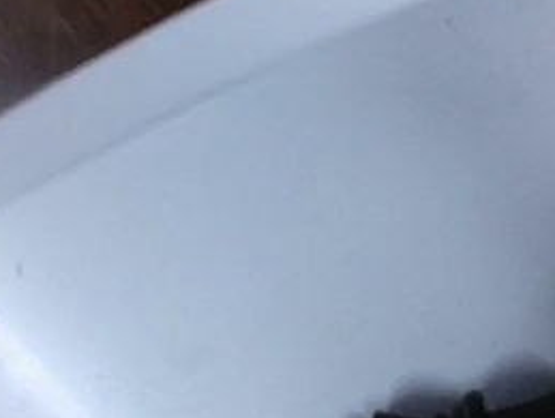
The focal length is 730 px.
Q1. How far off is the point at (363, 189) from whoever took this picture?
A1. 9 cm.

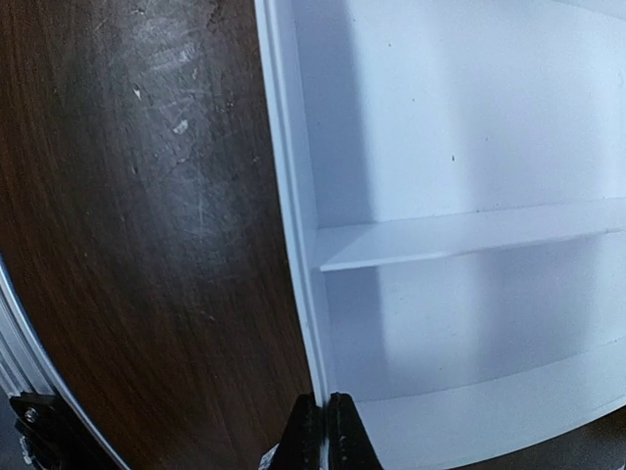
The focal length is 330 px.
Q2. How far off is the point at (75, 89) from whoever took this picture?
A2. 10 cm.

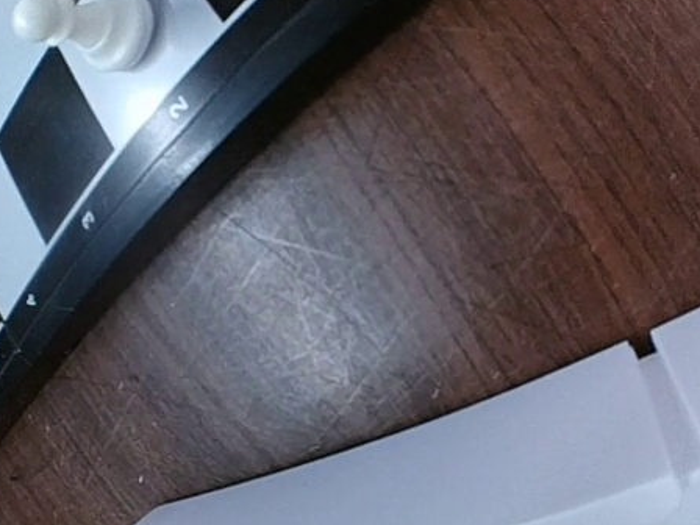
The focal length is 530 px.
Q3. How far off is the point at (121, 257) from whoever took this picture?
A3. 10 cm.

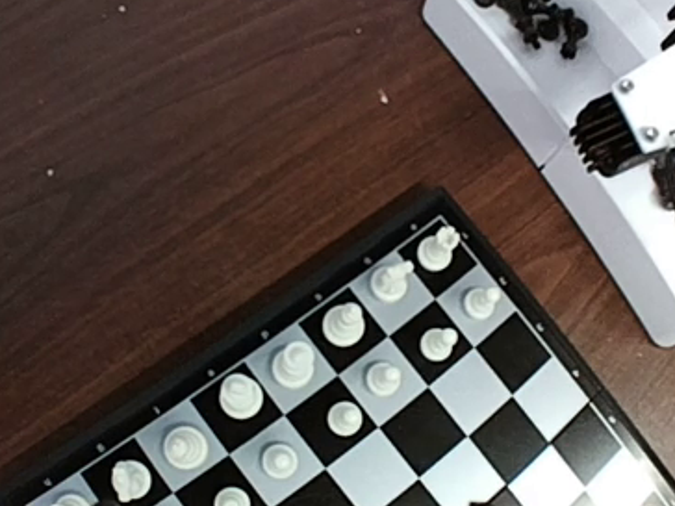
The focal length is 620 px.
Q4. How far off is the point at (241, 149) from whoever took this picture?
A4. 34 cm.

